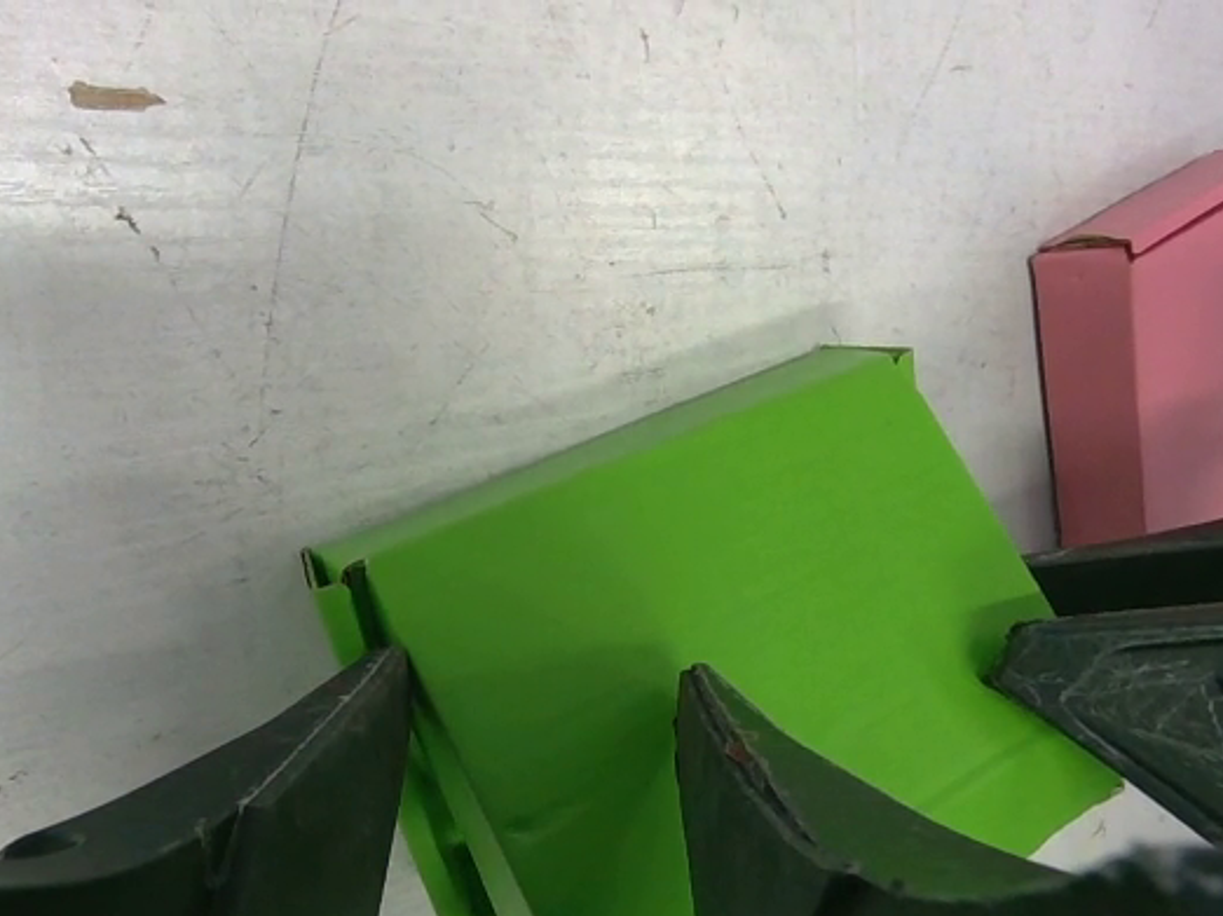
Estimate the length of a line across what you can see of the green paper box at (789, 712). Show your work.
Real size ~ 13.1 cm
Edge pixels: (415, 860), (1045, 612)
Apparent size = sqrt((1045 - 415)**2 + (860 - 612)**2) = 677 px
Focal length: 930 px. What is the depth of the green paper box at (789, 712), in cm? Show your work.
Depth = focal length * real size / apparent size = 930 * 13.1 / 677 = 18.0 cm
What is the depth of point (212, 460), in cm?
15.4
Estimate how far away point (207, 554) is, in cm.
15.7
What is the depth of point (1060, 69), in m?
0.233
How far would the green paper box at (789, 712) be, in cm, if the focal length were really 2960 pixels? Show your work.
Depth = focal length * real size / apparent size = 2960 * 13.1 / 677 = 57.3 cm
